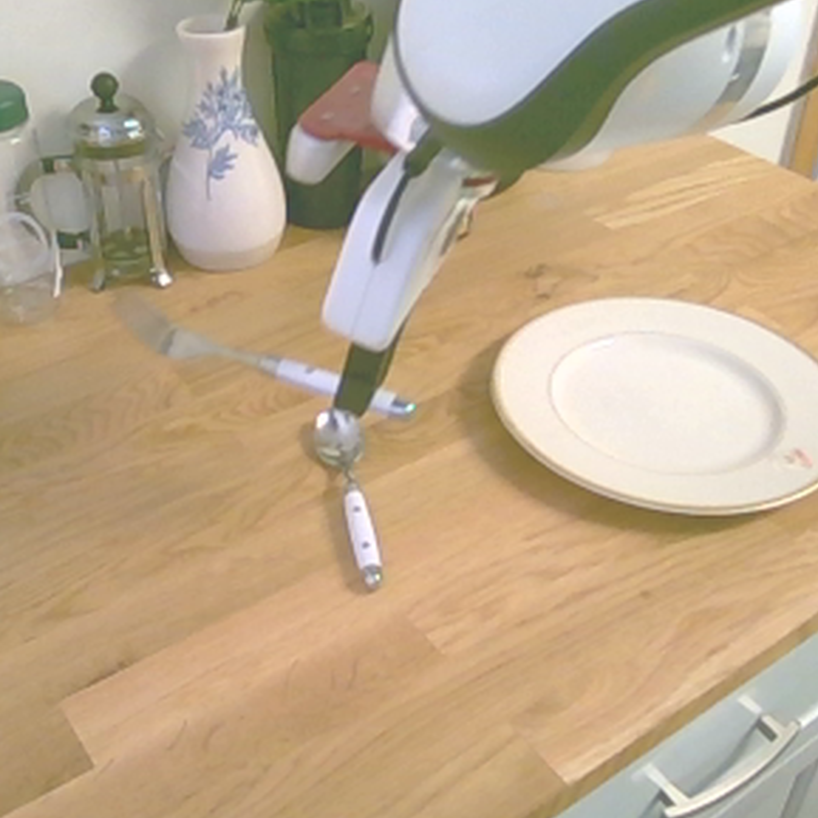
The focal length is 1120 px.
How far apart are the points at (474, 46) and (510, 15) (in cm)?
1.7
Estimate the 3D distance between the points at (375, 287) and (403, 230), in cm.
3.0
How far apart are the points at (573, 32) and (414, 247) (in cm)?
15.7
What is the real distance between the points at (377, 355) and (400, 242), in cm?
13.9
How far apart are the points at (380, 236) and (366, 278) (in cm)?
2.6
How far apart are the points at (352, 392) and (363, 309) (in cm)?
14.5
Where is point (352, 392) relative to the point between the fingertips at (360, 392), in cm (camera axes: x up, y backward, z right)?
0.0, 1.0, -0.5
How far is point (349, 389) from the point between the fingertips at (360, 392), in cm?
1.3
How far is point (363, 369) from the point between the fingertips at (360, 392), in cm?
2.9
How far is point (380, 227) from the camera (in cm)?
49.9
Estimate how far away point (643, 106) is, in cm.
40.8
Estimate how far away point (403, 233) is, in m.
0.51
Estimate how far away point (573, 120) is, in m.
0.38
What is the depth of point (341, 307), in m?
0.53
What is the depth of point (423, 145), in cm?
51.4
